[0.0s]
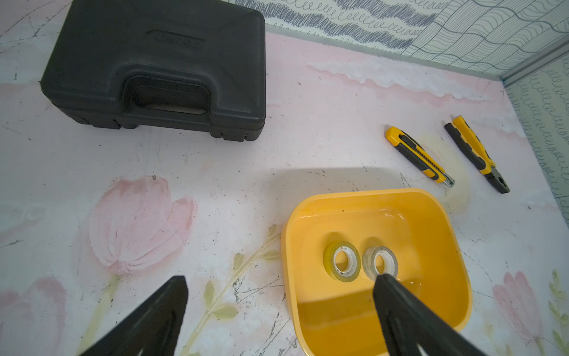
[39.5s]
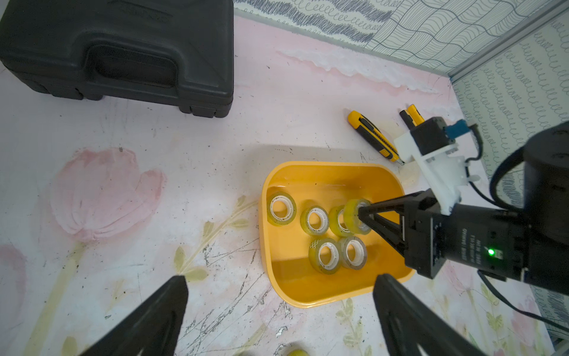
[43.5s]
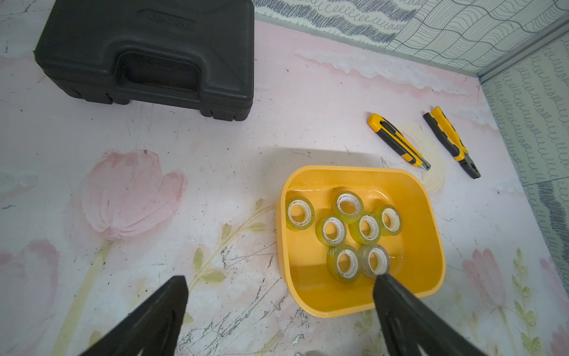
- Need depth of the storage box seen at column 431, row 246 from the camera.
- About 11.8 inches.
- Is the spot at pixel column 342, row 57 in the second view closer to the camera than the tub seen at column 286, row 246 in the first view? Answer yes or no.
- No.
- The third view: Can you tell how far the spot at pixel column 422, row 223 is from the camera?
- About 12.3 inches.
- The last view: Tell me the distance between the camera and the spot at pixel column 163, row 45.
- About 9.7 inches.
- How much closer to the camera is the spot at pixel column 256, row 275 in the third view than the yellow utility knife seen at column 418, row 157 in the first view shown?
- 4.0 inches.
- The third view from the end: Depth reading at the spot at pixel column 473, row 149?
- About 16.4 inches.
